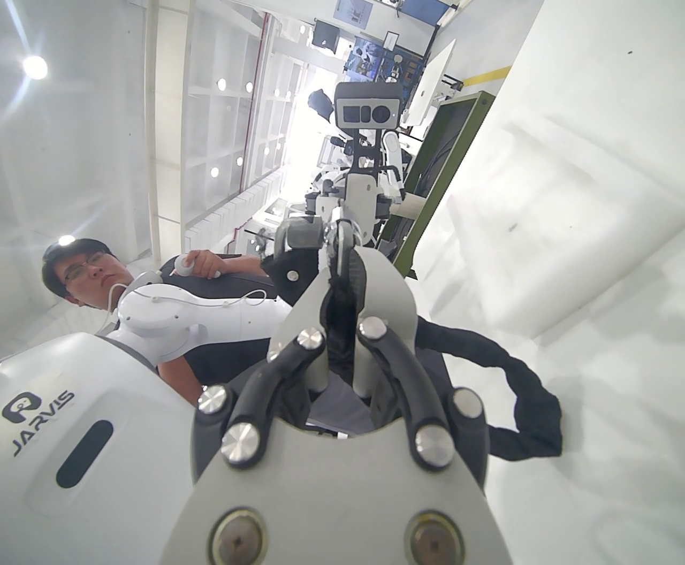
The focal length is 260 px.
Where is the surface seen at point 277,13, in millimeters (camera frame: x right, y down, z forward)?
(-1308, -5358, 4993)

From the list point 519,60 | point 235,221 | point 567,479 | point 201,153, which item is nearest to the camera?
point 567,479

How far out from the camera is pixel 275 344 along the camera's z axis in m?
0.091

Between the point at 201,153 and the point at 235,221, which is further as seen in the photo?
the point at 235,221

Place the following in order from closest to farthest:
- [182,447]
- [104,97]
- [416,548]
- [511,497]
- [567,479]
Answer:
[416,548], [567,479], [511,497], [182,447], [104,97]

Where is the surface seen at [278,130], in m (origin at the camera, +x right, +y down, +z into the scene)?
(-1.594, -3.640, 6.526)

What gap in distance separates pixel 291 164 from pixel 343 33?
295.7 cm

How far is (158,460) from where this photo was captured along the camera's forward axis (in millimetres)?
284

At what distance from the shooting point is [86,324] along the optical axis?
3859 mm

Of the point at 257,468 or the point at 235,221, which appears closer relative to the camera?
the point at 257,468

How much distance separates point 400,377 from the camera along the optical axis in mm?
72

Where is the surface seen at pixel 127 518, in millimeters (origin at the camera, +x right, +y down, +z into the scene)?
(-225, 262, 239)

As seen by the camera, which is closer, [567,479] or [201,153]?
[567,479]

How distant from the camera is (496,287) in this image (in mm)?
271

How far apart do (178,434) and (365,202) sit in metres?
0.366

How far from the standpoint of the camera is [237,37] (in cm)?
503.6

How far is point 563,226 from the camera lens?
23.2 centimetres

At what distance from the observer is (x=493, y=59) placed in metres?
2.467

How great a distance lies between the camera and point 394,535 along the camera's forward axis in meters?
0.044

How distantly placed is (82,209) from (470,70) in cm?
581.4

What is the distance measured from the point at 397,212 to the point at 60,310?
525.2 cm

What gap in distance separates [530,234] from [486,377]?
168 mm

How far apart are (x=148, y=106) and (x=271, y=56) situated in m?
3.386
